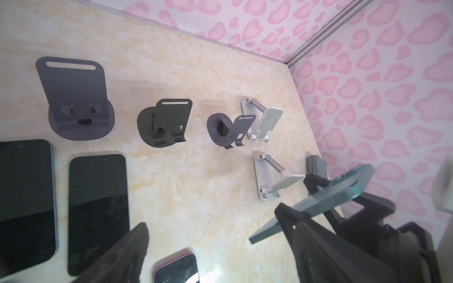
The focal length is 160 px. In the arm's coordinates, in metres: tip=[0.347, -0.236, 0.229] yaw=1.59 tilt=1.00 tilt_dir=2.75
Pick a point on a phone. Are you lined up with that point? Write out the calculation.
Phone: at (331, 200)
Where the gripper would land if it went straight down: (149, 222)
Gap right in the image ≈ 0.083 m
Gap up in the image ≈ 0.017 m
Image right, in the arm's axes = (cos(yaw), sin(yaw)) = (cos(1.59), sin(1.59)) = (-0.019, 1.000)
Image up, in the arm's axes = (-sin(yaw), cos(yaw)) = (-1.000, -0.019)
Move = gap right · image right + gap up · image up = 0.083 · (-0.019, 1.000) + 0.017 · (-1.000, -0.019) = (-0.019, 0.083) m
Goal = tip + move = (0.347, -0.236) + (-0.019, 0.083) = (0.328, -0.153) m
Length of the move = √((-0.019)² + 0.083²) = 0.085 m
Lined up (within 0.02 m)? 0.085 ≥ 0.02, so no
